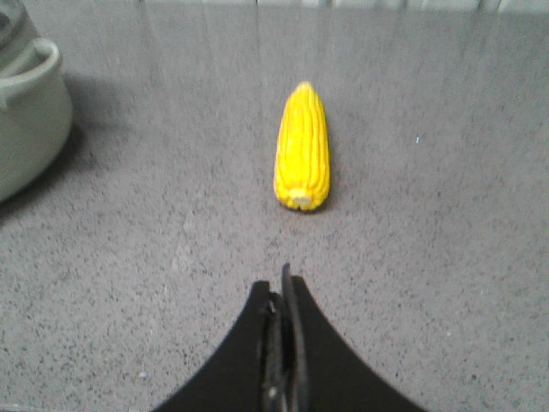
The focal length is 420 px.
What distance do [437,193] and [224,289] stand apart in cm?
22.4

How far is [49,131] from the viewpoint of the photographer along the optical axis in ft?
1.308

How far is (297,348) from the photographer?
8.2 cm

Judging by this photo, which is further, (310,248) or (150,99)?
(150,99)

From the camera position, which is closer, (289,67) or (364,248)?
(364,248)

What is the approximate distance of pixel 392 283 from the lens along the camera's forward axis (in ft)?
1.131

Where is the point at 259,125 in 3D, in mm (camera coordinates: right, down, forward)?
(-14, -80, 482)

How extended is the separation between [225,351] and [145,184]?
0.364 meters

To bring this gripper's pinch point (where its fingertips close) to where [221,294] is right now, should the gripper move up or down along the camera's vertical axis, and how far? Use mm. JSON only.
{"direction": "down", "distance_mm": 47}

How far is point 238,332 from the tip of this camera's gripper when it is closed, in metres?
0.032

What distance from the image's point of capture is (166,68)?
564 millimetres

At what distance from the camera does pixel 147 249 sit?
36.9cm

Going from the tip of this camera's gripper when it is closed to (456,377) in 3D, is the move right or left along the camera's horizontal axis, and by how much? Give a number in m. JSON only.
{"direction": "right", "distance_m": 0.125}

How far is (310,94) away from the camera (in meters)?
0.457

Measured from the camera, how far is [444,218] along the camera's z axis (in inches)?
15.34

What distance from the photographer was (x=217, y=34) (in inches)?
24.57

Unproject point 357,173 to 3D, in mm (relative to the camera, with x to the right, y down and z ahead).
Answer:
(87, -23, 429)

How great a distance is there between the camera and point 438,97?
20.28 inches

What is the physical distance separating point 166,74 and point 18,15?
0.658ft

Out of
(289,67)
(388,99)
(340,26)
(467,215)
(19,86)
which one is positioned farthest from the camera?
(340,26)

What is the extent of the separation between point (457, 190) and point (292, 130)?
0.171 m

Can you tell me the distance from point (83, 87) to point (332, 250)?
1.249 feet

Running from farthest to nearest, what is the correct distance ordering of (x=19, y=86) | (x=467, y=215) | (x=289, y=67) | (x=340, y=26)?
(x=340, y=26) → (x=289, y=67) → (x=467, y=215) → (x=19, y=86)

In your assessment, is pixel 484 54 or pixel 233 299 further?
pixel 484 54

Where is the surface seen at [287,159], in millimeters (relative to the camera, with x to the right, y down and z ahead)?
(15, -33, 383)

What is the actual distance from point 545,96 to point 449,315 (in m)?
0.343

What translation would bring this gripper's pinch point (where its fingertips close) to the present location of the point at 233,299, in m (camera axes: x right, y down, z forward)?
(-0.033, 0.050, 0.220)
